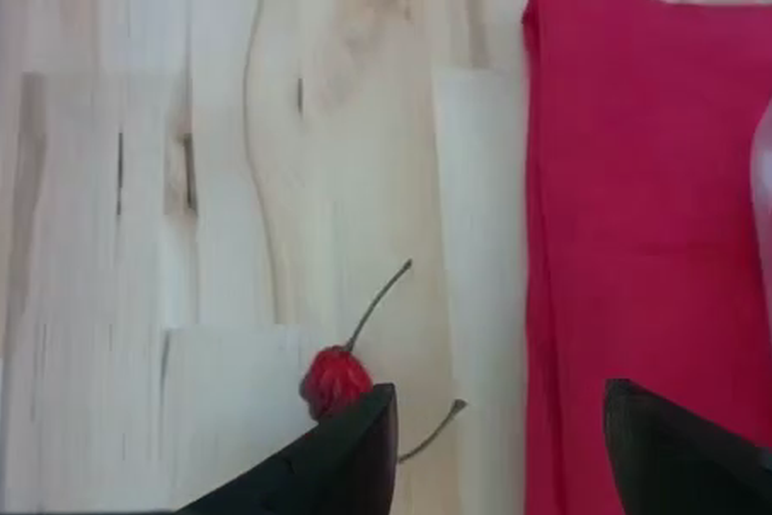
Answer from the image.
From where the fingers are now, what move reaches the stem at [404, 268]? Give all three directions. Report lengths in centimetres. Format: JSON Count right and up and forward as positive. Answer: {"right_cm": -2.4, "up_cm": 0.8, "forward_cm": 7.2}
